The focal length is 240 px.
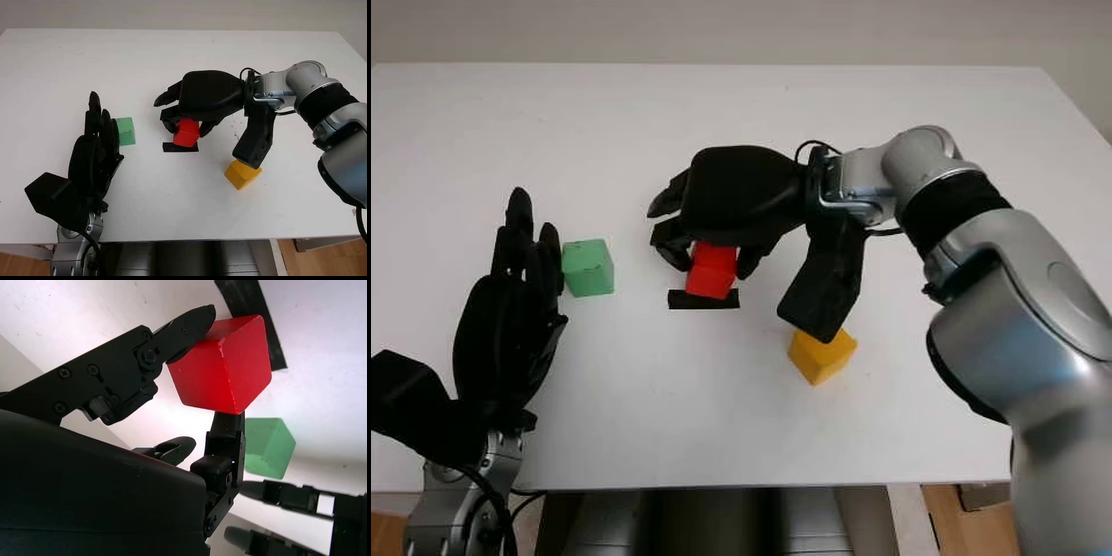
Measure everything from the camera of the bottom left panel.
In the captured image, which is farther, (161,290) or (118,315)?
(118,315)

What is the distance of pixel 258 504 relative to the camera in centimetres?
58.1

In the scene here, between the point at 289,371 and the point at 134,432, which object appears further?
the point at 134,432

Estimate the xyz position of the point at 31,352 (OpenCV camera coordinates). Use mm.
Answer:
(-338, -145, 530)

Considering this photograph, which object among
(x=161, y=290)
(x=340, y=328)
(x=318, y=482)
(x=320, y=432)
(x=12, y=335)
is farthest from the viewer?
(x=12, y=335)

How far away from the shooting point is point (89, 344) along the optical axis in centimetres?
34.7

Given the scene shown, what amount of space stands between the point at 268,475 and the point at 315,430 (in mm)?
70

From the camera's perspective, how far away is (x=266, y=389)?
22.9cm

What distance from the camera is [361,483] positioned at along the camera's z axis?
0.897 feet

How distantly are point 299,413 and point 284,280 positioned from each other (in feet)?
0.426

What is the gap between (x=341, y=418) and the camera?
0.684ft

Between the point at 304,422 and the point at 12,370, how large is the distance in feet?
2.238

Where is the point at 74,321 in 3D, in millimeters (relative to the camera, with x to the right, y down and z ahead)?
(-143, -127, 313)

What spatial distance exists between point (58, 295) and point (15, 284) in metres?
0.087

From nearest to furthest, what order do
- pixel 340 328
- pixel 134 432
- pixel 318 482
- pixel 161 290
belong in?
pixel 340 328 < pixel 161 290 < pixel 318 482 < pixel 134 432

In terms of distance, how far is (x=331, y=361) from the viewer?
16.9 cm

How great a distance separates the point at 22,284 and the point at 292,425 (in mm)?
373

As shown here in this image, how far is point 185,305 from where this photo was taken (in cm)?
19.6

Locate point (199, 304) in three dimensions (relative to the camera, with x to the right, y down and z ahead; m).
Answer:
(0.013, -0.089, 0.187)

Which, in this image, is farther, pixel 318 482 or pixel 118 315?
pixel 318 482

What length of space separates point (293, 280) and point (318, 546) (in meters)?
0.676

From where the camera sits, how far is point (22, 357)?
1.930 feet

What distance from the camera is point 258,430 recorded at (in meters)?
0.263
